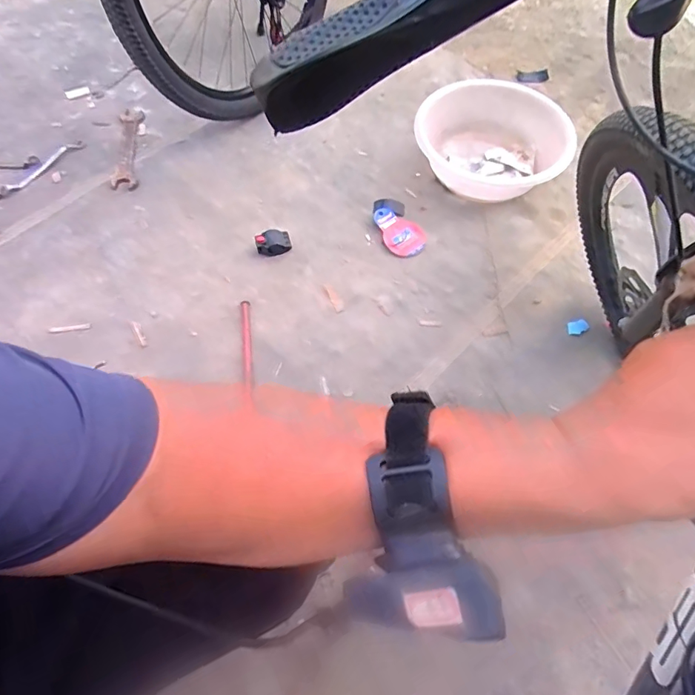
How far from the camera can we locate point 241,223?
0.989 meters

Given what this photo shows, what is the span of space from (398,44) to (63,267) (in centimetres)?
99.0

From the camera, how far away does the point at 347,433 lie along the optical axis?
0.232 meters

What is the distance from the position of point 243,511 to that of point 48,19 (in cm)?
158.7

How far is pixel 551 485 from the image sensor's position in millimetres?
204

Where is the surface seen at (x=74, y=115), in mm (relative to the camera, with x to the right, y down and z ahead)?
(-672, -572, 1157)

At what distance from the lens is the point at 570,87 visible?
4.081 feet

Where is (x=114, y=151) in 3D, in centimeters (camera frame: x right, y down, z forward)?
(-52.9, -44.4, 106.5)

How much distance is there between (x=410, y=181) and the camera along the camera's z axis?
1.080m

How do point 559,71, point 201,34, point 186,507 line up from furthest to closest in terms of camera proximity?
point 559,71, point 201,34, point 186,507

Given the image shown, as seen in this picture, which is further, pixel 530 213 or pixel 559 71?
pixel 559 71

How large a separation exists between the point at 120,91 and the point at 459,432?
53.36 inches

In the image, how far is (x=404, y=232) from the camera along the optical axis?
100.4 cm

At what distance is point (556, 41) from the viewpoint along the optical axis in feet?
4.375

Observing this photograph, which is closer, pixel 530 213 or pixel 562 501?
pixel 562 501

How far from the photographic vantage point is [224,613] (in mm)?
322

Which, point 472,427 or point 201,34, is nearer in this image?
point 472,427

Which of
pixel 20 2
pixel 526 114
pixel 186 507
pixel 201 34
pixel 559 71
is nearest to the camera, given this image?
pixel 186 507

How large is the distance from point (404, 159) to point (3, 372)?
1.052 m

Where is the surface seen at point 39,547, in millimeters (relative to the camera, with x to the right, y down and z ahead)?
(-126, 82, 193)

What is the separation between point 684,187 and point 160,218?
0.937 meters

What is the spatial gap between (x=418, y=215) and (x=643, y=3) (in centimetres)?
90.2

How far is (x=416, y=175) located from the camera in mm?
1079
